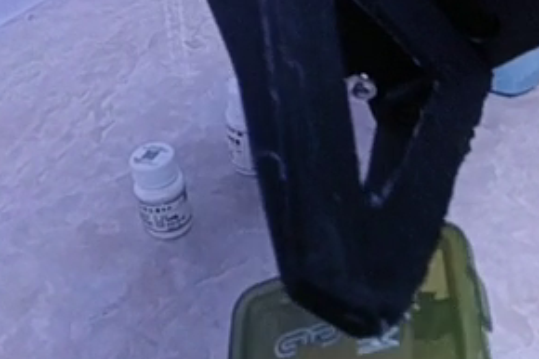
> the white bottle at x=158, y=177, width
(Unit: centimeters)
Measured across, the white bottle at x=158, y=177 comes to 2.8 cm.
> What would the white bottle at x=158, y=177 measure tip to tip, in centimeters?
Physically, the white bottle at x=158, y=177 is about 5.5 cm in length.
